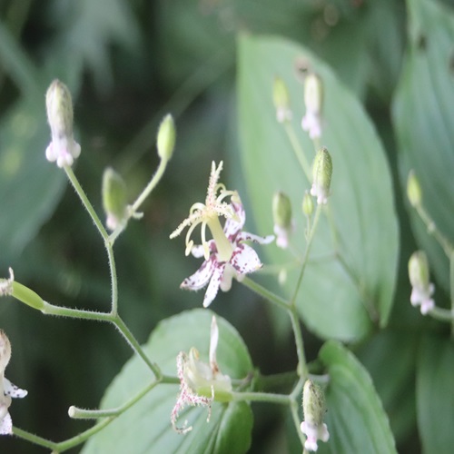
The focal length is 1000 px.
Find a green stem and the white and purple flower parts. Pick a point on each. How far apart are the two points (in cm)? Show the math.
Green stem: pixel (306, 254), depth ≈ 21.2 cm
White and purple flower parts: pixel (222, 240), depth ≈ 20.7 cm
Difference across the image ≈ 1.8 cm
Depth difference = 21.2 − 20.7 = 0.5 cm
Distance = √(difference across the image² + depth difference²) = √(1.8² + 0.5²) = 1.9 cm
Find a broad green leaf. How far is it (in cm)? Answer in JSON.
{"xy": [352, 200], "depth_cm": 26.7}
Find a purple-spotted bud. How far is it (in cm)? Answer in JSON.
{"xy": [61, 125], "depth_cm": 20.0}
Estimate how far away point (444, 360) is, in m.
0.265
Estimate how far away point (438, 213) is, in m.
0.274
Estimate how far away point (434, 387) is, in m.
0.260
